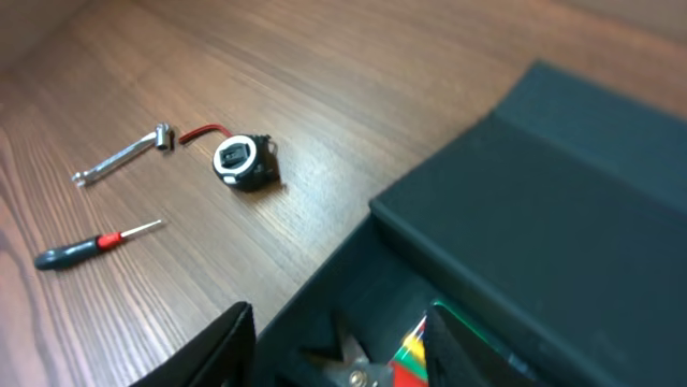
which of the spot at pixel column 546, row 54 and the spot at pixel column 597, row 318 does the camera see from farther away the spot at pixel column 546, row 54
What distance separates the spot at pixel column 369, row 166 from the camera? 34.3 cm
depth from camera for the spot at pixel column 362, row 181 33.8 cm
Q: distance between the spot at pixel column 362, row 181 and the spot at pixel column 369, row 166? 1.8 cm
How far is the spot at pixel column 100, row 211 from where the picture was taken? 39.8 cm
am i right that the spot at pixel column 118, row 238 is further from camera than the spot at pixel column 308, row 353
Answer yes or no. yes
